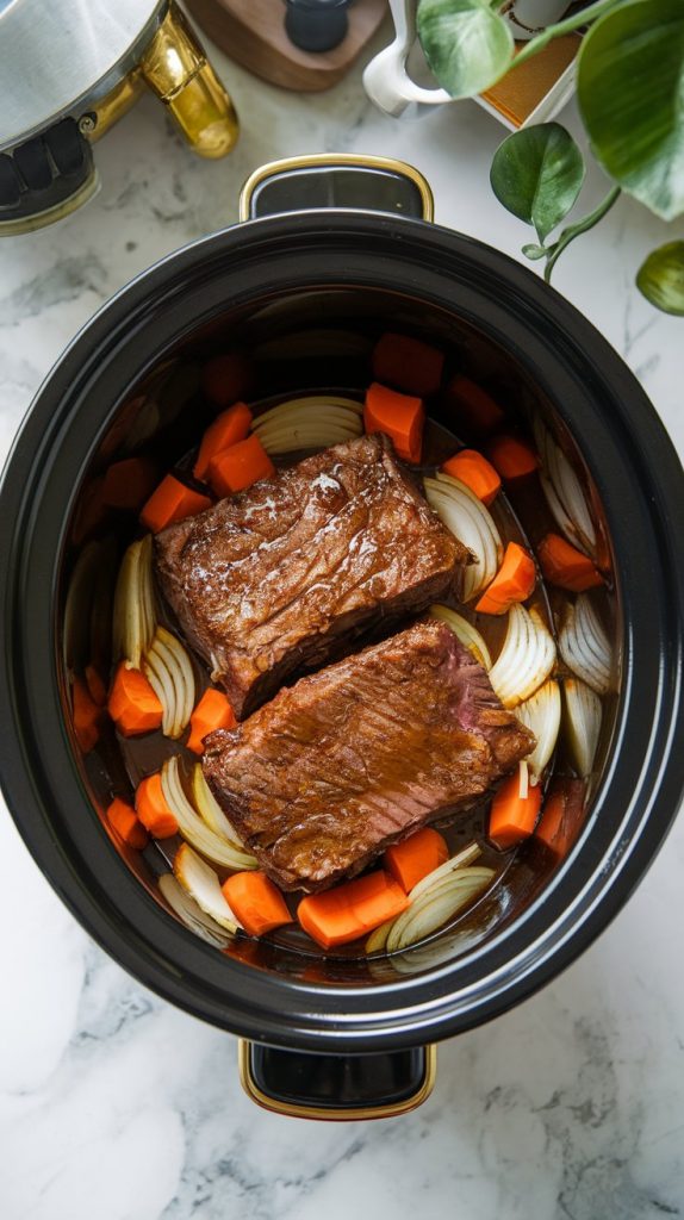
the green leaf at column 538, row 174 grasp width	4.9 centimeters.
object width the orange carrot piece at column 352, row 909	2.6 centimeters.
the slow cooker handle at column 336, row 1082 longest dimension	8.8 centimeters.
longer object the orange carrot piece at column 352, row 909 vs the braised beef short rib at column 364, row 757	The braised beef short rib.
